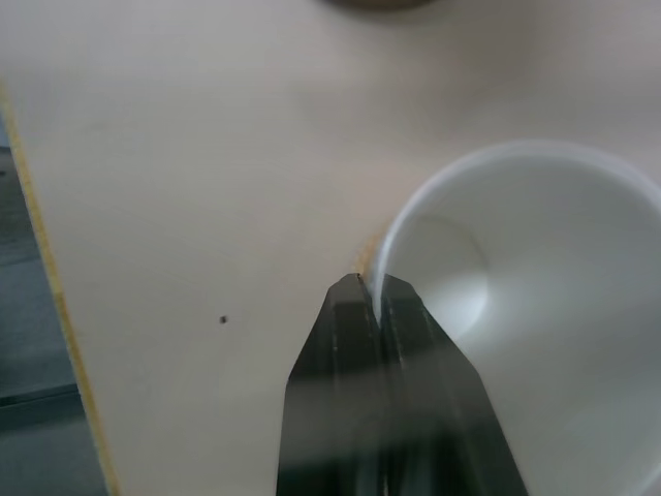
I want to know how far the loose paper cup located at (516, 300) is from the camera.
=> 5.2 inches.
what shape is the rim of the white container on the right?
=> round
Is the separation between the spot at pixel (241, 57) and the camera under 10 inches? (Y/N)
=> Y.
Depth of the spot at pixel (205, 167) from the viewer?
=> 6.0 inches.
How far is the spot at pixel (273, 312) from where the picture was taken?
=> 6.4 inches.
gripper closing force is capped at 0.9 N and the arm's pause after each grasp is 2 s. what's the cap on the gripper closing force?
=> the gripper closing force is capped at 0.9 N.
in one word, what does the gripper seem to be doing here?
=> grasping
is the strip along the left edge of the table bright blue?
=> no, it's yellowish
